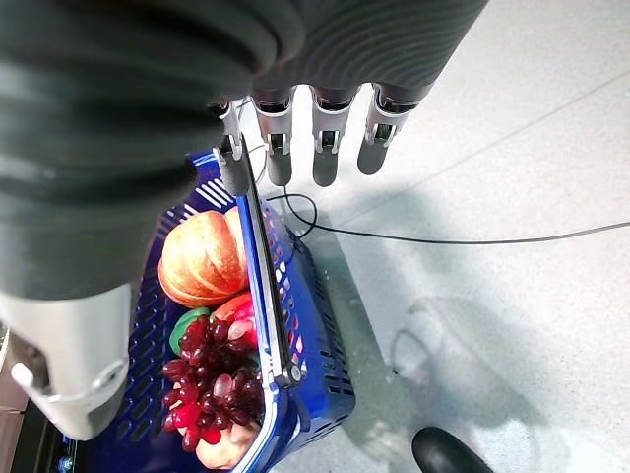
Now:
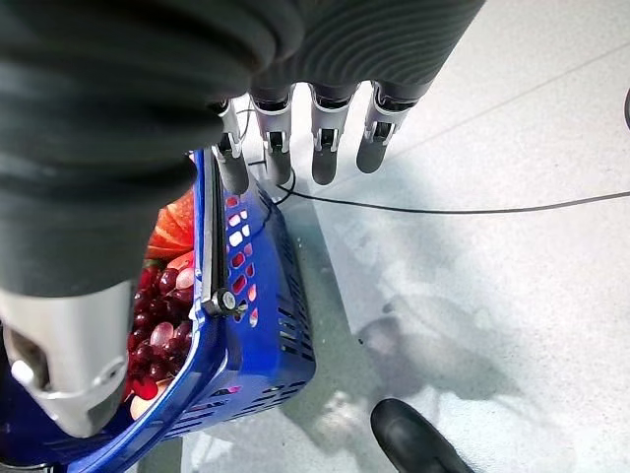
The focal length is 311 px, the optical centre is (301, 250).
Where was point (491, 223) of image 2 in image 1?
[511, 252]
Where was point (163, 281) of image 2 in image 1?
[217, 333]
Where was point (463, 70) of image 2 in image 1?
[471, 102]
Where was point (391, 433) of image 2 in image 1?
[432, 460]
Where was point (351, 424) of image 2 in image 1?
[393, 452]
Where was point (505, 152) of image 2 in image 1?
[519, 182]
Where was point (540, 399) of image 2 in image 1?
[571, 423]
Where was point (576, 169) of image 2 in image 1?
[589, 198]
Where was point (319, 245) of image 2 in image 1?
[346, 278]
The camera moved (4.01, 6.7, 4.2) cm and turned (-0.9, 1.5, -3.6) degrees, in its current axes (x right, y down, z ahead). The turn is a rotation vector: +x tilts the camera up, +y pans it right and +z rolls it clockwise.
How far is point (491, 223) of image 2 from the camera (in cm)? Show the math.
In image 1: (511, 252)
Lens distortion: small
Corrected for the turn = (511, 252) rotated by (0.9, -1.5, 3.6) degrees = (499, 260)
Shift in y = 260 − 223 = 37 px
Pixels from centre = 260 − 250 = 10 px
Depth = (focal length × move down − pixels from centre × move ahead) ÷ shift = (311 × 6.7 − 10 × 4.2) ÷ 37 = (2083.7 − 42) ÷ 37 = 2041.7 ÷ 37 = 55.2 cm
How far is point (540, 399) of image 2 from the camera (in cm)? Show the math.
In image 1: (571, 423)
Lens distortion: small
Corrected for the turn = (571, 423) rotated by (0.9, -1.5, 3.6) degrees = (544, 429)
Shift in y = 429 − 399 = 30 px
Pixels from centre = 429 − 250 = 179 px
Depth = (focal length × move down − pixels from centre × move ahead) ÷ shift = (311 × 6.7 − 179 × 4.2) ÷ 30 = (2083.7 − 751.8) ÷ 30 = 1331.9 ÷ 30 = 44.4 cm
